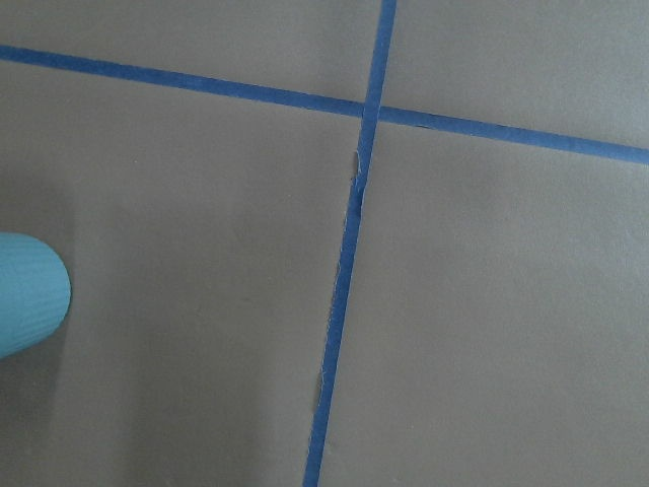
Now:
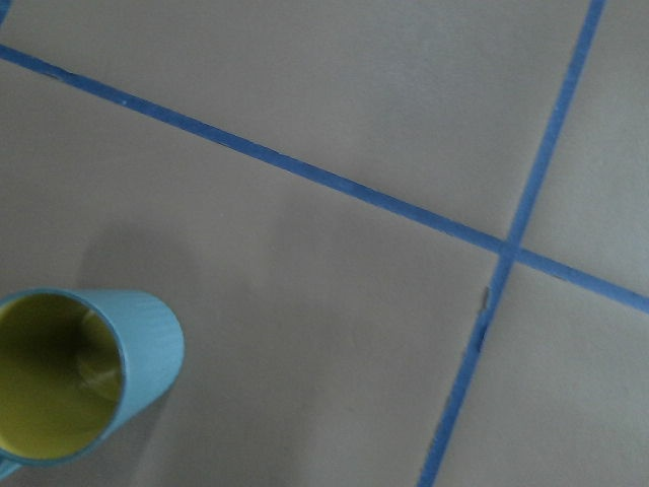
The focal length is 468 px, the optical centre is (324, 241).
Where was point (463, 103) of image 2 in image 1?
out of view
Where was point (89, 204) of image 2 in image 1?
out of view
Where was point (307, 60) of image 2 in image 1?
out of view
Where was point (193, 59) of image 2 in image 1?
out of view
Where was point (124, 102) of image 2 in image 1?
[5, 54]
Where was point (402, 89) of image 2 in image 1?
out of view
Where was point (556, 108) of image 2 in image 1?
out of view
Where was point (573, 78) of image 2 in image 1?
out of view
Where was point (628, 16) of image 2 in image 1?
out of view
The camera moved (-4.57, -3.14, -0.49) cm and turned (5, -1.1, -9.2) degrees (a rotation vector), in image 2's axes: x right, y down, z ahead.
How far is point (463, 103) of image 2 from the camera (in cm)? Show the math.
Same point in image 1: out of view, so can't triangulate
Depth ~ 33.8 cm
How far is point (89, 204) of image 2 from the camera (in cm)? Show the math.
Same point in image 1: out of view, so can't triangulate
Depth ~ 33.2 cm
